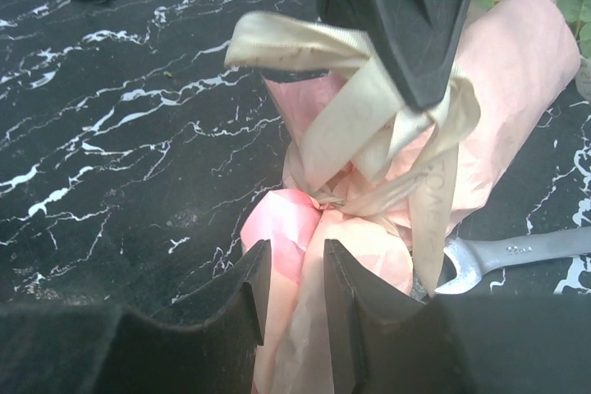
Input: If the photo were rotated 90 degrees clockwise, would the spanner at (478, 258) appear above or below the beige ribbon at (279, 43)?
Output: below
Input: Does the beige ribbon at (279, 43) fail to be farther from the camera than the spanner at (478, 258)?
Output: yes
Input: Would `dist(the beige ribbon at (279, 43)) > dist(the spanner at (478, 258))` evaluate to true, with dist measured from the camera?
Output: no
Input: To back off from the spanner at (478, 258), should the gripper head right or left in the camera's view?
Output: left
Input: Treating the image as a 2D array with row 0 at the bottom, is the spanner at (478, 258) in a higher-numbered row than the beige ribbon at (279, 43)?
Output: no
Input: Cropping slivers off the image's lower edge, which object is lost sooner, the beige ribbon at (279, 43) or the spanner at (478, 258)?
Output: the spanner
